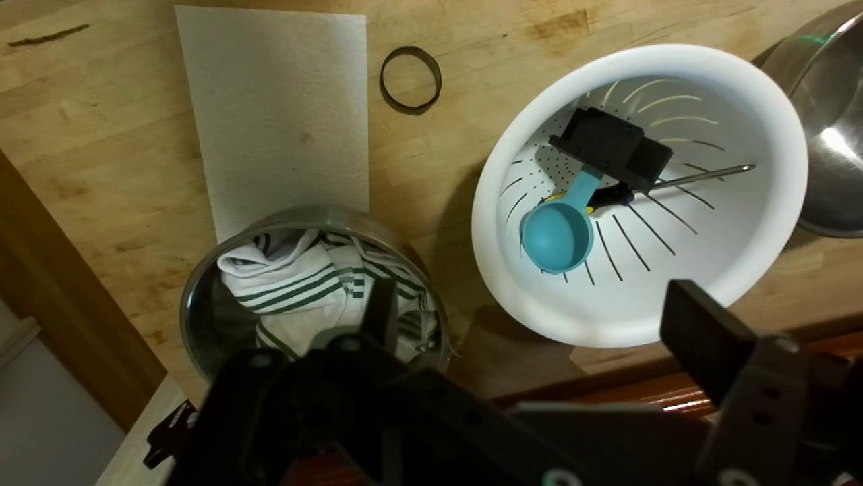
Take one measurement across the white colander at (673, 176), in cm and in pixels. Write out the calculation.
Real span ≈ 26.1 cm
Edge pixels: (481, 272), (797, 116)
Span in pixels = √((797 − 481)² + (272 − 116)²) = 352 px
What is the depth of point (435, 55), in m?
0.49
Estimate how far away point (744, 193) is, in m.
0.43
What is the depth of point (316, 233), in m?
0.49
